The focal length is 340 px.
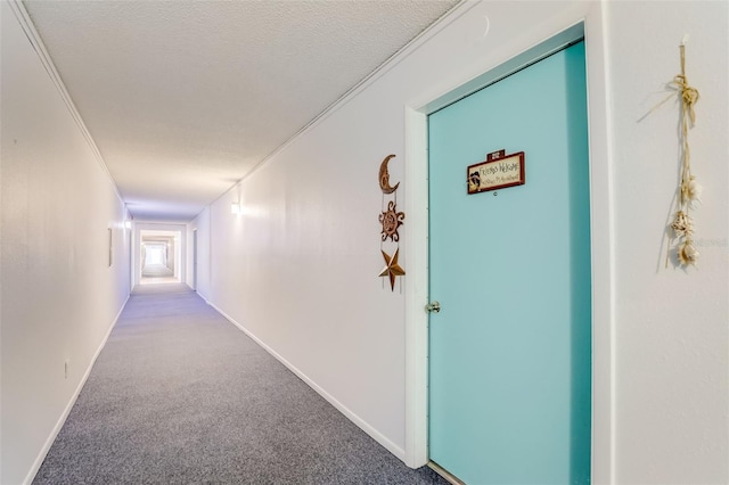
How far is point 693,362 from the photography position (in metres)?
0.94

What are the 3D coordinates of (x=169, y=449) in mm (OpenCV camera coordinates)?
(-1213, 1283, 2105)

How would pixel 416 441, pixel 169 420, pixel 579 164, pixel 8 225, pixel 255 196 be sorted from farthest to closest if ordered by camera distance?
pixel 255 196 → pixel 169 420 → pixel 416 441 → pixel 8 225 → pixel 579 164

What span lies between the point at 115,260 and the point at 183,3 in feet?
18.5

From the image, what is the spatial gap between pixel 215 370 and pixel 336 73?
3073 mm

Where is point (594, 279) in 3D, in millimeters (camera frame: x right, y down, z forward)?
(773, 125, 1143)

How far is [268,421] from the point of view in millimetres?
2453

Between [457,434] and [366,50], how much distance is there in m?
2.24

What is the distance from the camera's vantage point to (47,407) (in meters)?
2.07

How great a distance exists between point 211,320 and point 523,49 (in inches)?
247

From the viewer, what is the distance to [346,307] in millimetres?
2574

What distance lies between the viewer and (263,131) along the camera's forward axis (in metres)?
3.32

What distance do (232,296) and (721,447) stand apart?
6082mm

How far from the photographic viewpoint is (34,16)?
168 centimetres

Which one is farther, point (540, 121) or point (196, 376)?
point (196, 376)

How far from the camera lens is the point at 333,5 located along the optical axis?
1649mm

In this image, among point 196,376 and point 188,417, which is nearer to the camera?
point 188,417

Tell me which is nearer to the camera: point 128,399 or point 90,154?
point 128,399

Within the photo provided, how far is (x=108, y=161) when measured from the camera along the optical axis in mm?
4355

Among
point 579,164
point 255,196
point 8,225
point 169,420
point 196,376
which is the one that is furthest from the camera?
point 255,196

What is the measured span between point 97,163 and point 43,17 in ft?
9.29

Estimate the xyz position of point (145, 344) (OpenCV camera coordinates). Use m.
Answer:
(-2.90, 1.35, 4.49)

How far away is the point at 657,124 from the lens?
101 cm
